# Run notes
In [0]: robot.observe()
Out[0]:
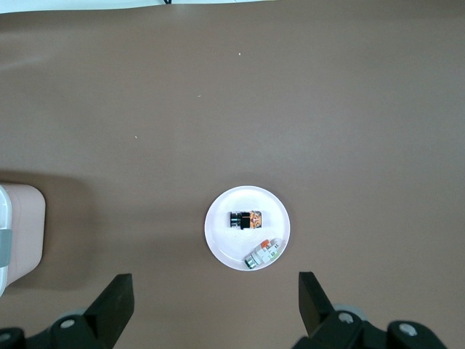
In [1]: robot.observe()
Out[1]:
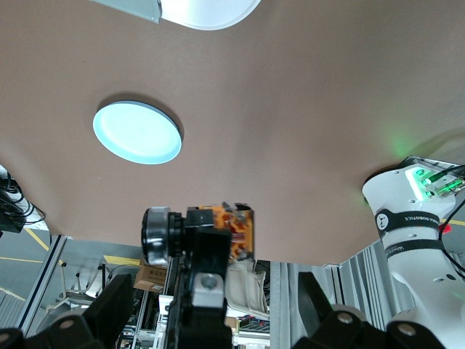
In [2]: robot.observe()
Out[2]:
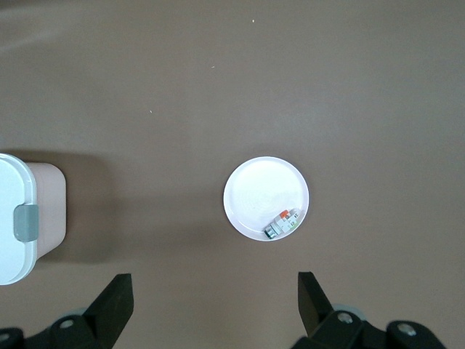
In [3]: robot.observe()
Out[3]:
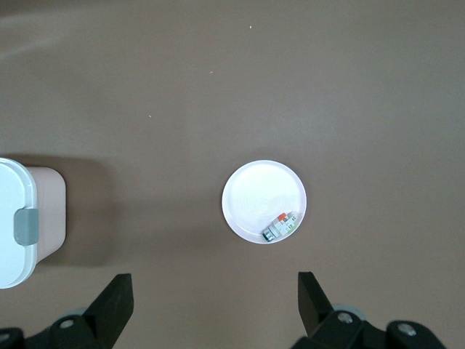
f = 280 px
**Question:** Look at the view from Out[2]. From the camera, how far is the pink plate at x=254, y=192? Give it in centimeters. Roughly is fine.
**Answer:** 62

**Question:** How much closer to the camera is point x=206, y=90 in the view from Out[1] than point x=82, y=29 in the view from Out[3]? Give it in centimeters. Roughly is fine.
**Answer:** 10

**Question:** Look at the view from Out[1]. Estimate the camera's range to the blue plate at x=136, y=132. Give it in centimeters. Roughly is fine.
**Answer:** 61

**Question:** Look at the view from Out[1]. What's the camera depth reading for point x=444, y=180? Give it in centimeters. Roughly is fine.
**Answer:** 63

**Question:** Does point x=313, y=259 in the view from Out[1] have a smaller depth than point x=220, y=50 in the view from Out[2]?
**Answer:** No

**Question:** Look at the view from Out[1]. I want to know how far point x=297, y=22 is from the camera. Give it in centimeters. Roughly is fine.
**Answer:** 41

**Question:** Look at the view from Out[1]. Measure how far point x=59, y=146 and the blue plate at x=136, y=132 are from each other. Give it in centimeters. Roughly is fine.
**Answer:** 21

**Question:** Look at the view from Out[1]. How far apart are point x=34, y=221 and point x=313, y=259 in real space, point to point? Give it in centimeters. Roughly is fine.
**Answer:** 107

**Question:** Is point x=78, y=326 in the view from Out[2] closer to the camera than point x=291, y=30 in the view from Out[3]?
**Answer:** Yes

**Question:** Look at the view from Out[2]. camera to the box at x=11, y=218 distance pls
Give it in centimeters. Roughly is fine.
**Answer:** 49

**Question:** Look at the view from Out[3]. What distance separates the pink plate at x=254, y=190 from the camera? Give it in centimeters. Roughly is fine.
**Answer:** 62

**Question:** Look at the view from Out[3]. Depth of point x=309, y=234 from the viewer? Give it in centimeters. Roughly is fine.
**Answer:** 63

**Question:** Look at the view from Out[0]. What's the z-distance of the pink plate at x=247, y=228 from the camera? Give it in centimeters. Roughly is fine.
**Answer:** 59

